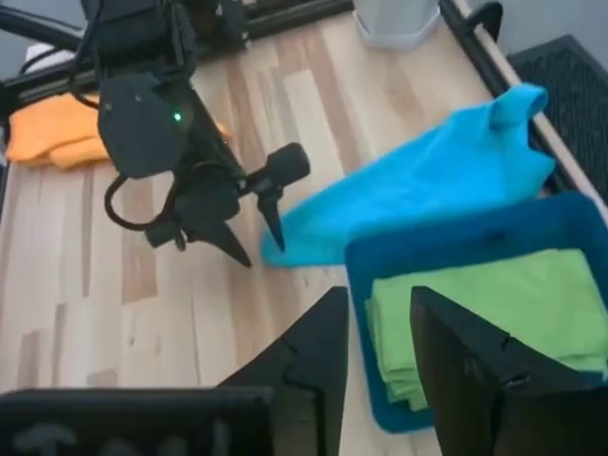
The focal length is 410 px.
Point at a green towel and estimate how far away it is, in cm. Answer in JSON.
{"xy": [533, 293], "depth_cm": 37.3}
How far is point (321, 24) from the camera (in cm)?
67.7
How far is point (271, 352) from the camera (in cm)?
6.8
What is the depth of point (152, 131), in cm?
31.3
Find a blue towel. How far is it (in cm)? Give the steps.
Pixel: (469, 170)
Edge pixels: (262, 251), (527, 140)
Size in the image = sqrt((527 - 262)**2 + (251 - 140)**2) = 287 px
Actual size ~ 34.2 cm
Distance from the camera = focal length * actual size / size in the image = 410 * 34.2 / 287 = 48.9 cm
